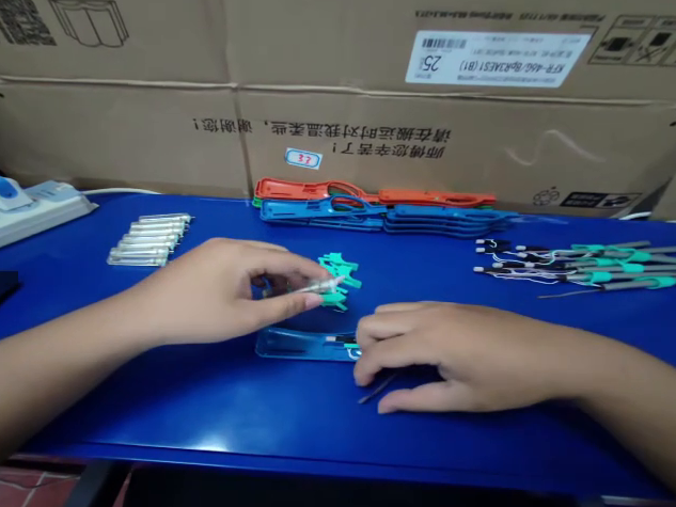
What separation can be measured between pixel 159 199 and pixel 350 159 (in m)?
0.282

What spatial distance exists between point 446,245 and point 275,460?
326mm

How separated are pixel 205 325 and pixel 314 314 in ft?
0.431

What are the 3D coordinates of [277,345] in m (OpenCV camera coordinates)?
(-0.049, 0.099, 0.269)

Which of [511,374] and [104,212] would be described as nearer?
[511,374]

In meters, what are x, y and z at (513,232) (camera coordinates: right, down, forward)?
(0.216, -0.033, 0.444)

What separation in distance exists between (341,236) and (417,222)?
3.67 inches

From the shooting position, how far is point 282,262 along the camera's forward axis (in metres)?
0.224

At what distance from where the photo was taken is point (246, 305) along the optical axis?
0.198 meters

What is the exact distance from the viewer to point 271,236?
1.406 feet

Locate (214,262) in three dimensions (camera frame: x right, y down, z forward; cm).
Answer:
(-7.4, 0.7, 19.9)

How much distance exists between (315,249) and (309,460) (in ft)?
0.895

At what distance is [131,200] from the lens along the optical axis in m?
0.474

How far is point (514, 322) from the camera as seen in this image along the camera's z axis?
0.678 ft

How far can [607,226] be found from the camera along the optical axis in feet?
1.585

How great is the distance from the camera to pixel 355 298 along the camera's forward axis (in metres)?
0.324

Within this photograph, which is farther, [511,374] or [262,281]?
[262,281]

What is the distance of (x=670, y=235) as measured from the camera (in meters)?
0.465

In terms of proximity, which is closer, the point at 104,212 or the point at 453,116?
the point at 453,116

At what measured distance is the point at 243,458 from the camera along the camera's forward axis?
0.684 ft

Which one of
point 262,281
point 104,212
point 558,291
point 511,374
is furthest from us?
point 104,212

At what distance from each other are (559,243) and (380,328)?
0.313m

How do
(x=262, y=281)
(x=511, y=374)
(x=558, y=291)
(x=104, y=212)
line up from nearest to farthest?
(x=511, y=374)
(x=262, y=281)
(x=558, y=291)
(x=104, y=212)
